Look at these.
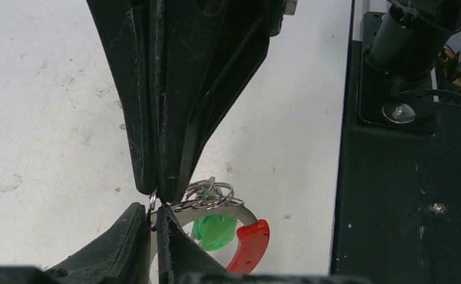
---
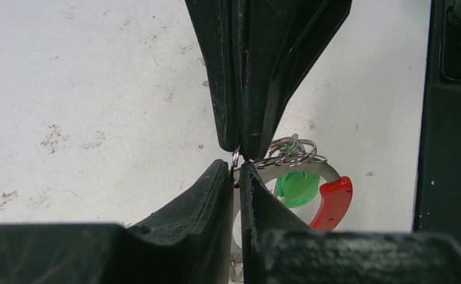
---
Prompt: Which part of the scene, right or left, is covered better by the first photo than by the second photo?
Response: right

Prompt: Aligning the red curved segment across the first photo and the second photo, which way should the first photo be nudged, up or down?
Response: up

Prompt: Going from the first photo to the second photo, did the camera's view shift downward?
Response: yes

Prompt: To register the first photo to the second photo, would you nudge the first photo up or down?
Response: up

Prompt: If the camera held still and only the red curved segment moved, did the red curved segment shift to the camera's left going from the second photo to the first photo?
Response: yes

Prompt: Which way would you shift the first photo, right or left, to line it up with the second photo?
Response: right

